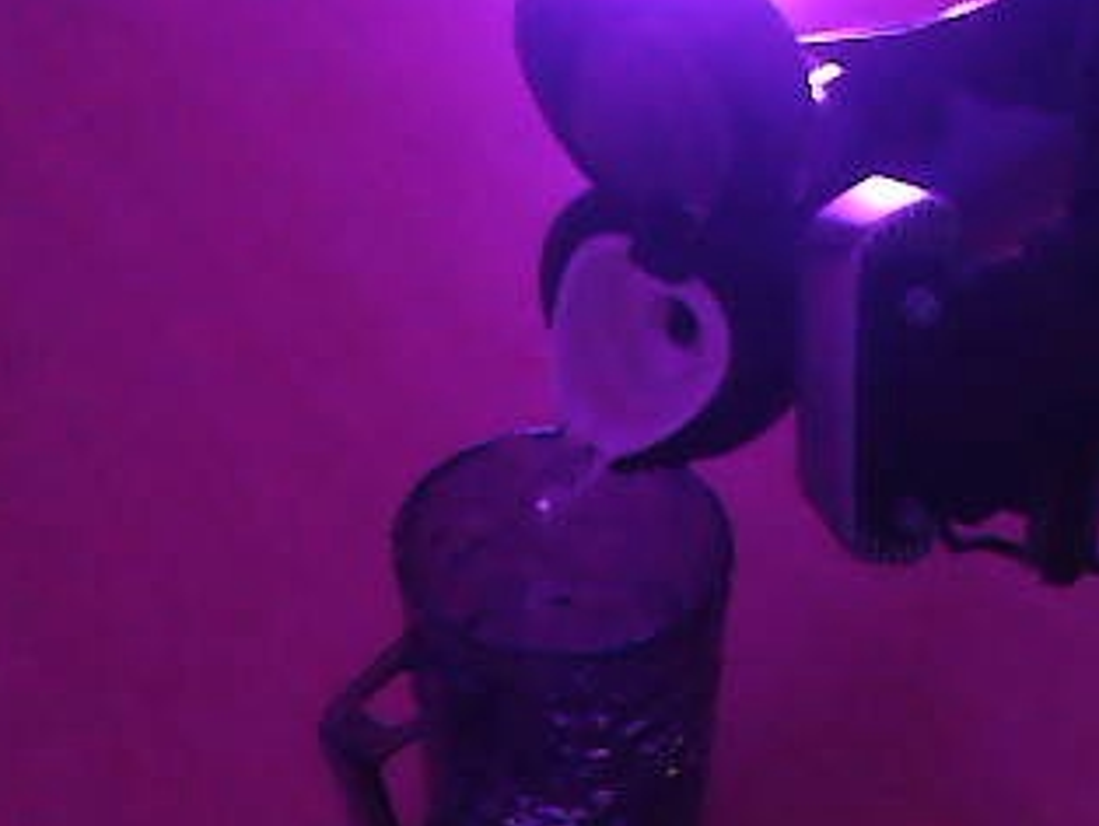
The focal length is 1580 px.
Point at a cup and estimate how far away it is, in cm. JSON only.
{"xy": [565, 582], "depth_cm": 41.2}
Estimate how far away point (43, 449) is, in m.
0.53
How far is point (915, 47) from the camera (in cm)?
34.8
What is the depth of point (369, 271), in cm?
61.0
